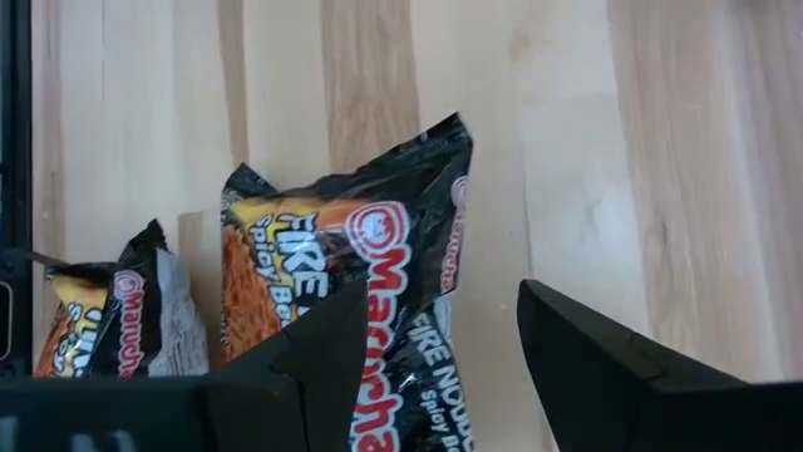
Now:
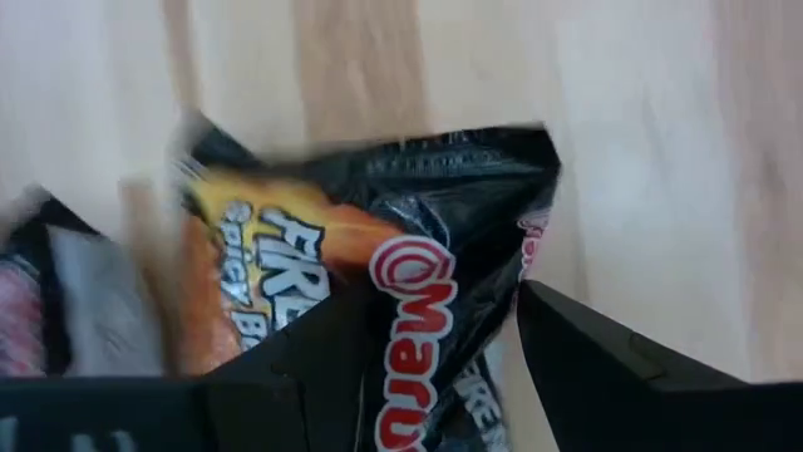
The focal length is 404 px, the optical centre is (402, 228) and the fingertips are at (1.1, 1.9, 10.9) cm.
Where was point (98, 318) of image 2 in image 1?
[174, 314]
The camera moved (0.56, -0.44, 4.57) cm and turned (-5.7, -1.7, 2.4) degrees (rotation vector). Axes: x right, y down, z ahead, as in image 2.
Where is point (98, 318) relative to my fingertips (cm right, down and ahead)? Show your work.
Match in image 1: (174, 314)
Lens distortion: small
Corrected for the turn = (174, 314) rotated by (5.7, 1.7, -2.4) degrees = (196, 281)
Shift in x = 196 - 98 = 98 px
Pixels from centre = 196 - 402 = -206 px
Depth = (focal length × move right - pixels from centre × move ahead) / shift = (404 × 0.56 - (-206) × 4.57) / 98 = (226.24 - (-941.42)) / 98 = 1167.66 / 98 = 11.9 cm
Right of the camera ≈ -9.1 cm
Down from the camera ≈ 2.7 cm
From the fingertips = (right, down, depth) - fingertips = (-9.1, 2.7, 11.9) - (1.1, 1.9, 10.9) = (-10.2, 0.8, 1.0) cm
Between the fingers? no
